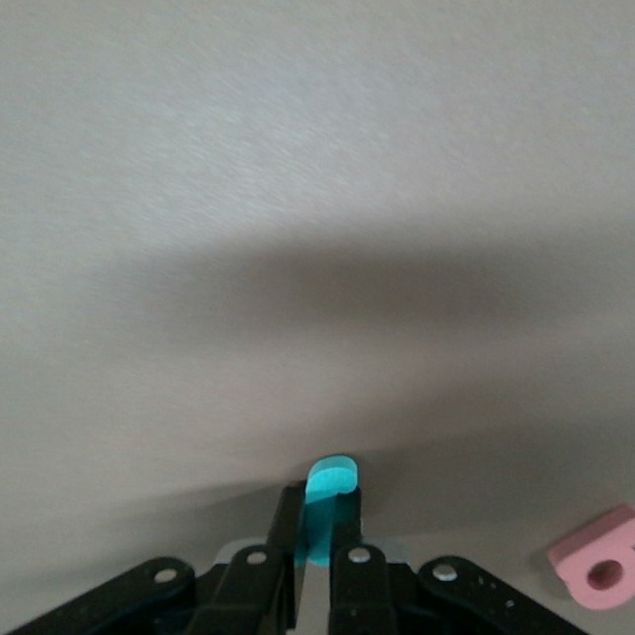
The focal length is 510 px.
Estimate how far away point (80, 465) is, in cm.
15.7
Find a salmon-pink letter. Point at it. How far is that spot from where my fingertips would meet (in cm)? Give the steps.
Where the fingertips would meet: at (319, 517), depth ≈ 16.4 cm
Salmon-pink letter: at (602, 568), depth ≈ 16.8 cm
Forward = object depth - fingertip depth = 16.8 - 16.4 = 0.4 cm
Right of the fingertips ≈ 9.3 cm
Down from the fingertips ≈ 1.9 cm
Total distance = sqrt(forward^2 + right^2 + down^2) = sqrt(0.4^2 + 9.3^2 + 1.9^2) = 9.5 cm
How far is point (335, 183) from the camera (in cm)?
14.2
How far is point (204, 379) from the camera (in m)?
0.152
